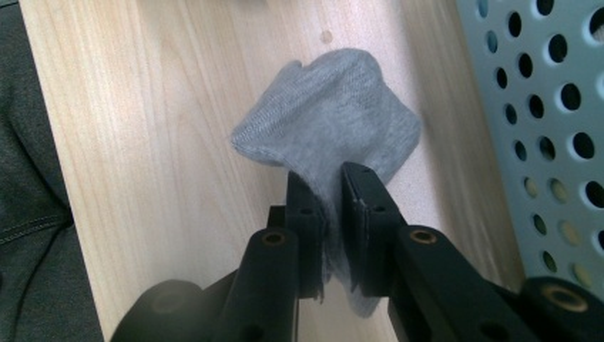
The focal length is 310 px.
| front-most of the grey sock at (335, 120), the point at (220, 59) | The grey sock at (335, 120). |
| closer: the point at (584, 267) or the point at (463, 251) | The point at (584, 267). |
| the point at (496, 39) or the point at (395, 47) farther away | The point at (395, 47). |
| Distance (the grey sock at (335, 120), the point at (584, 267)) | 97 mm. |
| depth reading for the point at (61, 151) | 161 mm. |
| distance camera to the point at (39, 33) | 162 mm. |
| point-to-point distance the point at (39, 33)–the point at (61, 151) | 63 mm. |
